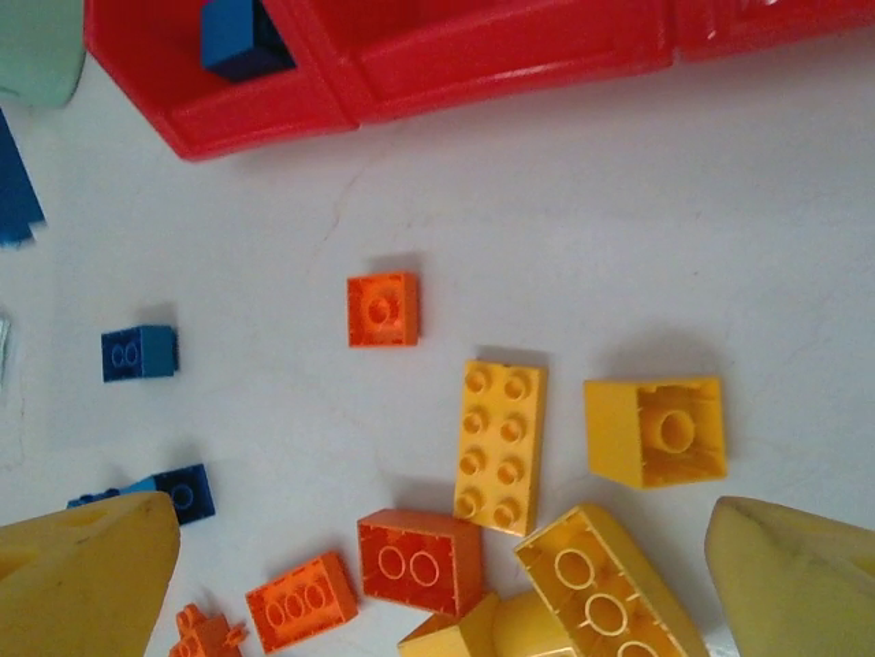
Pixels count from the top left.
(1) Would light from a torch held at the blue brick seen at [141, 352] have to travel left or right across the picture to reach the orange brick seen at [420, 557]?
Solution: right
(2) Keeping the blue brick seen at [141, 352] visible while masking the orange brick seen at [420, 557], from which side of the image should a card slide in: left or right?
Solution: right
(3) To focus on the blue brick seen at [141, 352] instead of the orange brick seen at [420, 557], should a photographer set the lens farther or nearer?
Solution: farther
